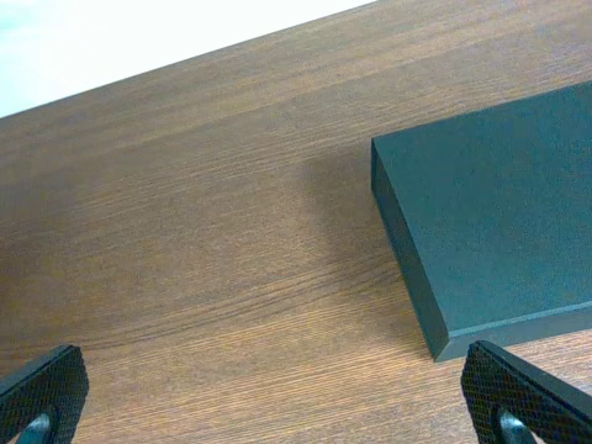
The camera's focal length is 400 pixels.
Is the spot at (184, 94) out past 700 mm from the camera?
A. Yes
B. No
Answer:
B
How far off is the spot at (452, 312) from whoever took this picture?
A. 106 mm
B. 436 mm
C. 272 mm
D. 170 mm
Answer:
C
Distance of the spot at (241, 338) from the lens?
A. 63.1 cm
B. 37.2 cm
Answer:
B
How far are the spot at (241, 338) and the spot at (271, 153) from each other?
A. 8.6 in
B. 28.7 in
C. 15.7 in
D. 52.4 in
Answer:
A
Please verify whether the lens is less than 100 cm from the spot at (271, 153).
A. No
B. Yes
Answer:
B
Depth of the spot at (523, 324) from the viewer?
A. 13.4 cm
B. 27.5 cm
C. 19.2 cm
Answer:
B
